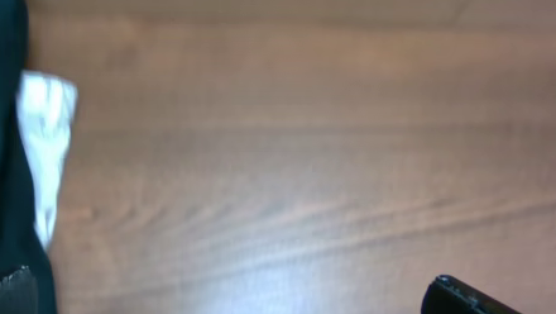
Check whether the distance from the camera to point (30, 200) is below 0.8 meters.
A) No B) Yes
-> B)
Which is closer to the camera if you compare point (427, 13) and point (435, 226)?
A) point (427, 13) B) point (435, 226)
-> B)
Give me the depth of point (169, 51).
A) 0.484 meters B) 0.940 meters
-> A)
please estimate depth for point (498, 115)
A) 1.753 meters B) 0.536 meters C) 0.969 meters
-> B)
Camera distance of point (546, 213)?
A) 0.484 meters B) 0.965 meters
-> A)
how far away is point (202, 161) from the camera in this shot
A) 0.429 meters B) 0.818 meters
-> A)
